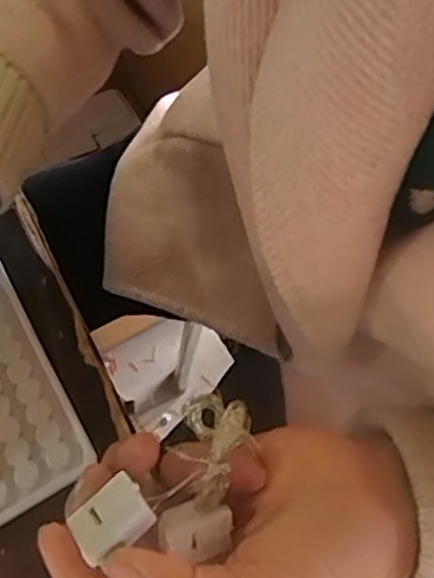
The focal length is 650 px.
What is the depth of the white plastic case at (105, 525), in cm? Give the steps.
Edge pixels: (78, 549), (143, 495)
Actual size ≈ 3.0 cm
Size in the image = sqrt((143 - 78)^2 + (549 - 495)^2) = 85 px
Depth = focal length * actual size / size in the image = 650 * 3.0 / 85 = 22.9 cm
